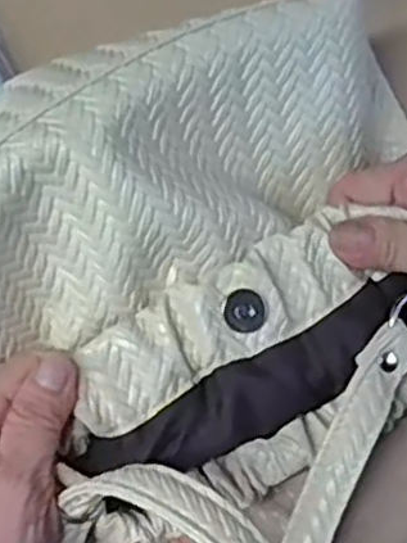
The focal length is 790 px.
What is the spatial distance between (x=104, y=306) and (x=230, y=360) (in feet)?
0.180

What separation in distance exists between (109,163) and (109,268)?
1.71 inches

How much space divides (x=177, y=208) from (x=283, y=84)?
82 mm

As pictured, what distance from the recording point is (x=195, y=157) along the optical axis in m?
0.329

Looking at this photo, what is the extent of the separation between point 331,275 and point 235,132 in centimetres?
7.4

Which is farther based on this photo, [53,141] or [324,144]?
[324,144]

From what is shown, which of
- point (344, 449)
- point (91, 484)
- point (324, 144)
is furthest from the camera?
point (324, 144)

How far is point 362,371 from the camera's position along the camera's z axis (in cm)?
32.3

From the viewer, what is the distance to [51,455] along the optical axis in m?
0.290

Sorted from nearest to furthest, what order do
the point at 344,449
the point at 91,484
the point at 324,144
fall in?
1. the point at 91,484
2. the point at 344,449
3. the point at 324,144

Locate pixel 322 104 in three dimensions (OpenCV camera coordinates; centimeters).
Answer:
(5.3, -7.5, 35.7)

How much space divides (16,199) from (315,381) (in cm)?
13.9

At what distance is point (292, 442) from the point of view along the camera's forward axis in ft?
1.084

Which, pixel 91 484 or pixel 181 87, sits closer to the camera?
pixel 91 484

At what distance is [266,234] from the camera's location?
1.106 ft

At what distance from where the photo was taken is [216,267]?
323 millimetres

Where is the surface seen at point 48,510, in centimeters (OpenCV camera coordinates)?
(-5.6, 8.5, 28.4)

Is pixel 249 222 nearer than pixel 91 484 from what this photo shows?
No

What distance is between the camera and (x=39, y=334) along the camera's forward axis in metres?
0.337

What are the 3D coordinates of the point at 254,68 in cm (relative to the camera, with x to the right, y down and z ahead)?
(2.2, -8.6, 33.5)

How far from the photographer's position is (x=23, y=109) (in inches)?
11.77

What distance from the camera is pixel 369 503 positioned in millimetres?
353
